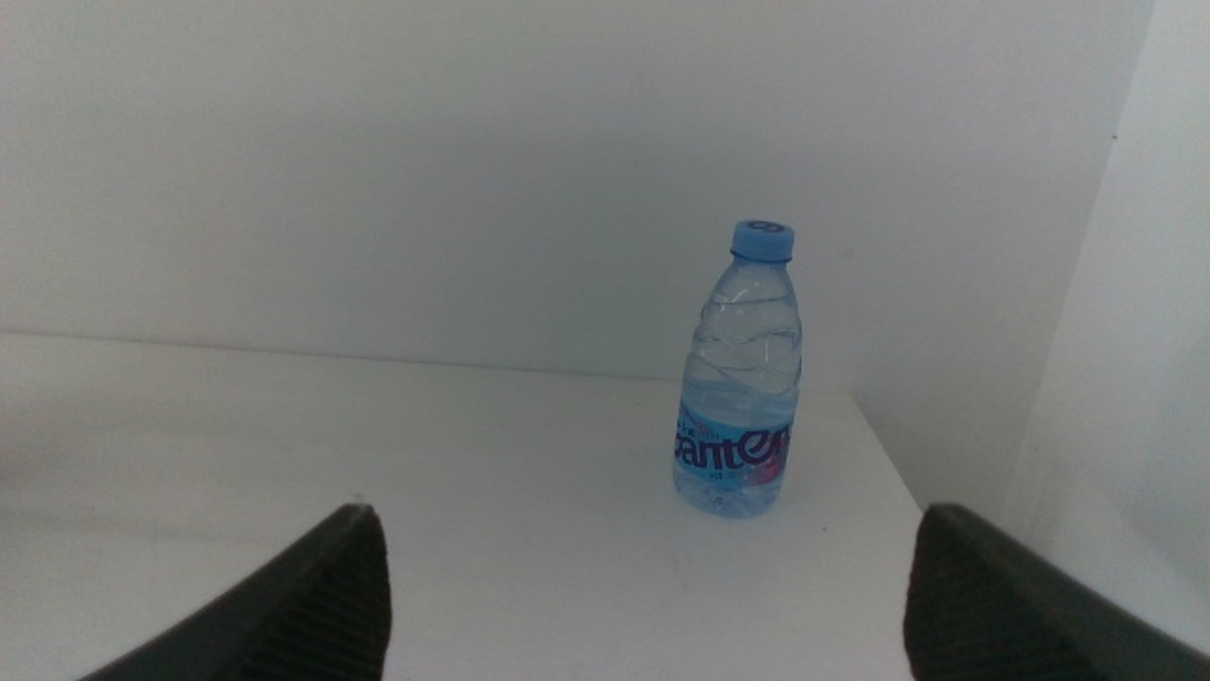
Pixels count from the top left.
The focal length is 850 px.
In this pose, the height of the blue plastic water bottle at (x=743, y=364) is 166 mm.
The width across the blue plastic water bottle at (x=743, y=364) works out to 59 mm.
